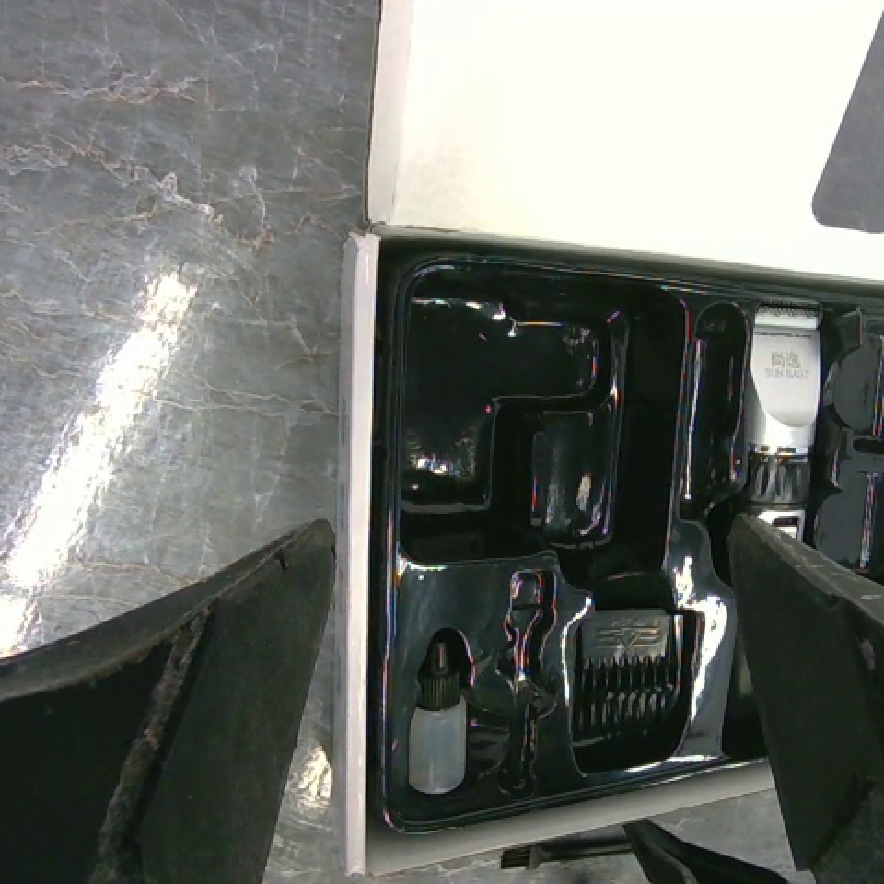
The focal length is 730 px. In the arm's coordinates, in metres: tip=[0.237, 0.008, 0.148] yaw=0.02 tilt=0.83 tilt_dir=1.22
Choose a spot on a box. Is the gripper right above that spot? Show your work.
Box: pixel (695, 139)
Going straight down, the gripper lands at: (408, 455)
Offset right in the picture ≈ 0.076 m
Offset up in the picture ≈ 0.102 m
Picture right, in the arm's axes = (cos(yaw), sin(yaw)) = (cos(0.02), sin(0.02)) = (1.000, 0.020)
Picture up, in the arm's axes = (-sin(yaw), cos(yaw)) = (-0.020, 1.000)
Move = offset right · picture right + offset up · picture up = 0.076 · (1.000, 0.020) + 0.102 · (-0.020, 1.000) = (0.074, 0.104) m
Goal = tip + move = (0.237, 0.008) + (0.074, 0.104) = (0.311, 0.112) m
Distance to move = √(0.074² + 0.104²) = 0.128 m
Lined up (within 0.02 m)? 0.128 ≥ 0.02, so no
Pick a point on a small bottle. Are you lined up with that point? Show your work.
Small bottle: pixel (441, 717)
Going straight down, the gripper lands at: (408, 455)
Offset right in the picture ≈ 0.000 m
Offset up in the picture ≈ -0.085 m
Picture right, in the arm's axes = (cos(yaw), sin(yaw)) = (cos(0.02), sin(0.02)) = (1.000, 0.020)
Picture up, in the arm's axes = (-sin(yaw), cos(yaw)) = (-0.020, 1.000)
Move = offset right · picture right + offset up · picture up = 0.000 · (1.000, 0.020) + (-0.085) · (-0.020, 1.000) = (0.002, -0.085) m
Goal = tip + move = (0.237, 0.008) + (0.002, -0.085) = (0.239, -0.077) m
Distance to move = √(0.002² + (-0.085)²) = 0.085 m
Lined up (within 0.02 m)? 0.085 ≥ 0.02, so no
